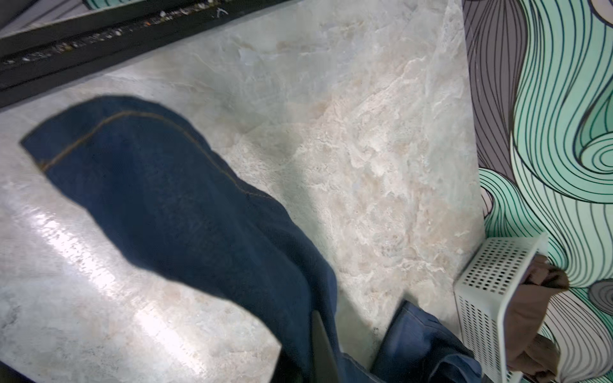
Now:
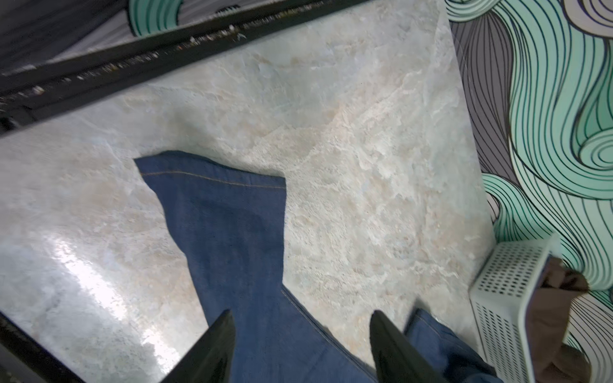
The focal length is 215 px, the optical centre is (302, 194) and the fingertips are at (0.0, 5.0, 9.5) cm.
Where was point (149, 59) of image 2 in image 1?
[111, 37]
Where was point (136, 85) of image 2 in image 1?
[90, 75]
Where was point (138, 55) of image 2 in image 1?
[97, 32]
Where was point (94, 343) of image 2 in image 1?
[60, 356]
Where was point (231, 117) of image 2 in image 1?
[207, 112]
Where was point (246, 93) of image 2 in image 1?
[224, 84]
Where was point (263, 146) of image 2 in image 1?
[244, 145]
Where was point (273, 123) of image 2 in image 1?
[255, 119]
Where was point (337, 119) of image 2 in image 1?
[329, 113]
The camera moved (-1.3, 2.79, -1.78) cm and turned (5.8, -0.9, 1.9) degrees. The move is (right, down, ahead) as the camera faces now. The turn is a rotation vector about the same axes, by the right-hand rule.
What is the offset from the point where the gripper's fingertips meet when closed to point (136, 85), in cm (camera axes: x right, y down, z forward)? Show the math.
In image 1: (90, 75)
Lens distortion: small
Corrected for the turn = (90, 75) rotated by (-5.8, 0.9, -1.9) degrees = (103, 110)
Disparity in x = 103 - 136 = -33 px
Pixels from centre = 103 - 302 = -199 px
Depth = (focal length * move right - pixels from centre * move ahead) / disparity = (215 * (-1.3) - (-199) * (-1.78)) / (-33) = (-279.5 - 354.22) / (-33) = -633.72 / (-33) = 19.2 cm
Right of the camera ~ -14.9 cm
Down from the camera ~ -9.2 cm
From the fingertips = (right, down, depth) - fingertips = (-14.9, -9.2, 19.2) - (0.0, 5.0, 9.5) = (-14.9, -14.2, 9.7) cm
Between the fingers? no
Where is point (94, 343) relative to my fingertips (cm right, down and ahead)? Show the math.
In image 1: (60, 356)
Lens distortion: small
Corrected for the turn = (60, 356) rotated by (-5.8, 0.9, -1.9) degrees = (53, 398)
Disparity in y = 398 - 343 = 55 px
Pixels from centre = 398 - 194 = 204 px
Depth = (focal length * move down - pixels from centre * move ahead) / disparity = (215 * 2.79 - 204 * (-1.78)) / 55 = (599.85 - (-363.12)) / 55 = 962.97 / 55 = 17.5 cm
Right of the camera ~ -17.0 cm
Down from the camera ~ 11.4 cm
From the fingertips = (right, down, depth) - fingertips = (-17.0, 11.4, 17.5) - (0.0, 5.0, 9.5) = (-17.0, 6.4, 8.0) cm
Between the fingers? no
